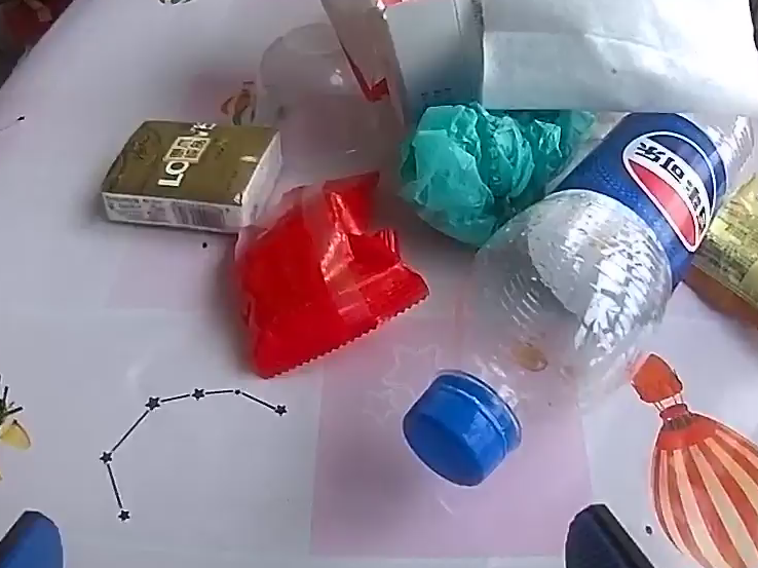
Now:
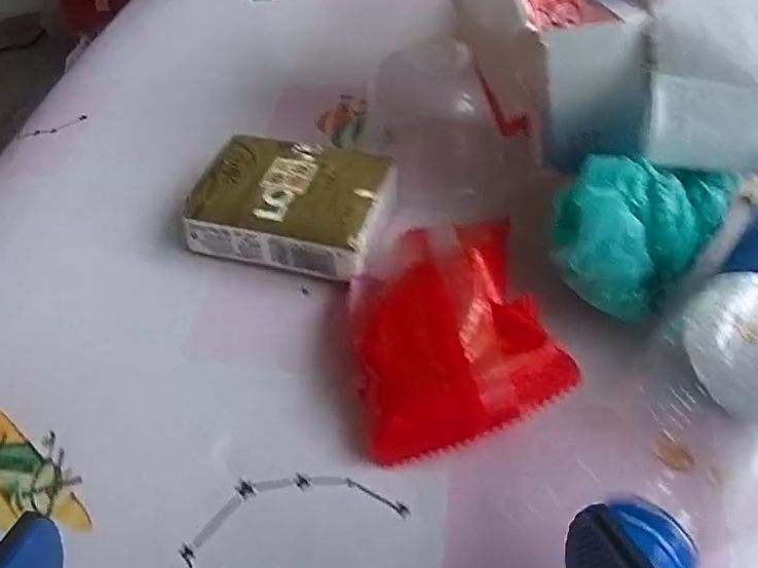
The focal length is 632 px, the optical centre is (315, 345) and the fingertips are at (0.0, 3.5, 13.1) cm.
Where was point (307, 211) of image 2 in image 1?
[200, 176]
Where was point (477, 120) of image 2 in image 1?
[348, 90]
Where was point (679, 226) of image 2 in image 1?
[512, 158]
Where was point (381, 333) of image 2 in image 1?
[257, 267]
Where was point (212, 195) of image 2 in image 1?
[124, 171]
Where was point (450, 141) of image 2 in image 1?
[331, 111]
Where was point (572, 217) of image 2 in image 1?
[412, 157]
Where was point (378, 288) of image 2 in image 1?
[258, 233]
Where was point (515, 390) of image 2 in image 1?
[370, 304]
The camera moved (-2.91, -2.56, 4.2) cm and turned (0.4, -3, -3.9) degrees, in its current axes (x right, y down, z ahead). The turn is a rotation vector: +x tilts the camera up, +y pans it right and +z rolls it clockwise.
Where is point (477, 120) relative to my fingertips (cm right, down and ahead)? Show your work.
Match in image 1: (348, 90)
Lens distortion: too large to triangulate
Depth by eye ≈ 25.1 cm
Right of the camera ≈ 6.9 cm
Down from the camera ≈ -9.6 cm
Offset = (right, down, depth) − fingertips = (6.9, -9.6, 25.1) − (0.0, 3.5, 13.1) = (6.9, -13.1, 12.0) cm
If I closed now, would that point be between the fingertips? no
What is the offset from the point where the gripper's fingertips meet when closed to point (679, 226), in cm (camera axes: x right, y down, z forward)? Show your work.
Match in image 1: (512, 158)
Lens distortion: too large to triangulate
Depth by eye ≈ 18.9 cm
Right of the camera ≈ 12.5 cm
Down from the camera ≈ -4.1 cm
Offset = (right, down, depth) − fingertips = (12.5, -4.1, 18.9) − (0.0, 3.5, 13.1) = (12.5, -7.6, 5.8) cm
If I closed now, would that point be between the fingertips? no
